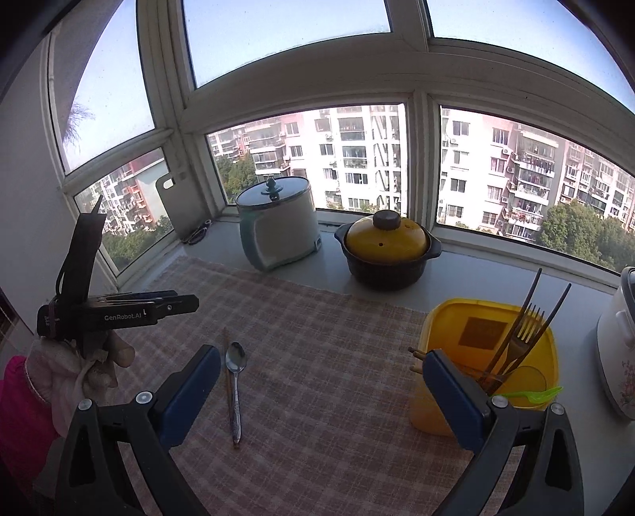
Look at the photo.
(1) Looking at this photo, what's the depth of the spoon at (235, 382)?
Solution: 332 mm
(2) depth from camera for the holder at (487, 337)
Solution: 225 mm
(3) Report the depth value at the point at (255, 381).
Solution: 332 mm
(4) closer to camera: the point at (135, 175) or the point at (355, 470)?
Solution: the point at (355, 470)
